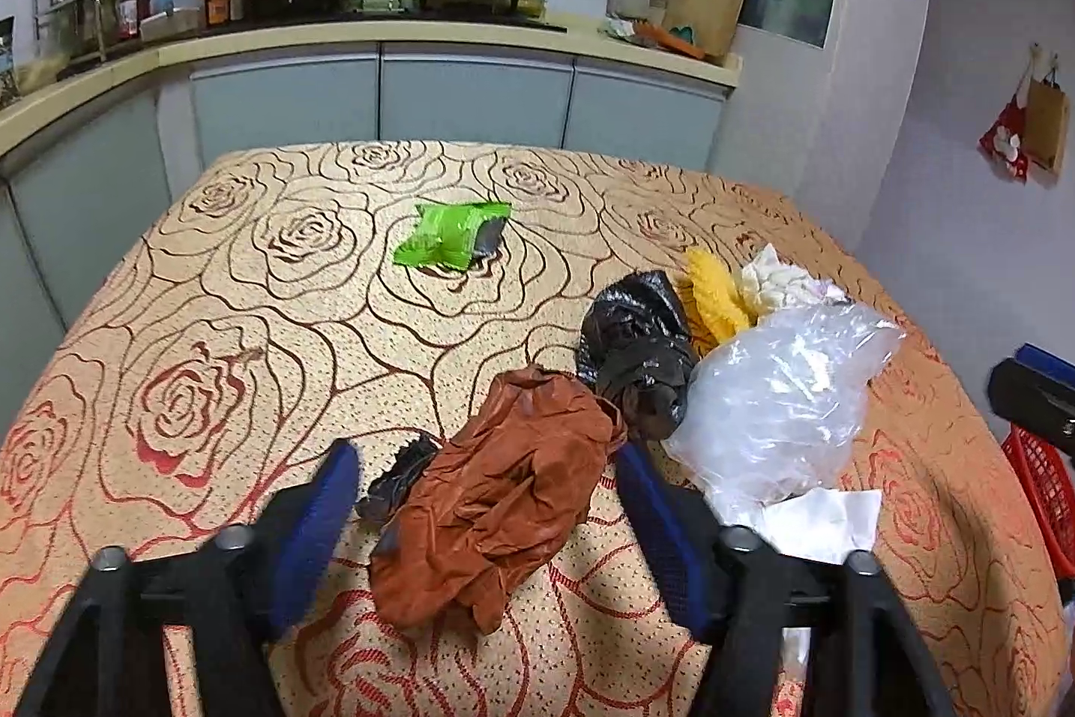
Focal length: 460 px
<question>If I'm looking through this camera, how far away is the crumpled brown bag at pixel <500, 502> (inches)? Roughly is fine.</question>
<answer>Approximately 4 inches.</answer>
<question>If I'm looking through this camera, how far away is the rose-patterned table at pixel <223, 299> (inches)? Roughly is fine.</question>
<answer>Approximately 9 inches.</answer>
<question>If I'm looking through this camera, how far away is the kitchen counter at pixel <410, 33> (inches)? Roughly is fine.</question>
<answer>Approximately 27 inches.</answer>
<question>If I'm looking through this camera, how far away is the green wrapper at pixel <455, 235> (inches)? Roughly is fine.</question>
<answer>Approximately 10 inches.</answer>
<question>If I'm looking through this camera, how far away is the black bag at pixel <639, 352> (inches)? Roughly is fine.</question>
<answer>Approximately 7 inches.</answer>
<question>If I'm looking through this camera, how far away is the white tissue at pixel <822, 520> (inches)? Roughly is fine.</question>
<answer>Approximately 5 inches.</answer>
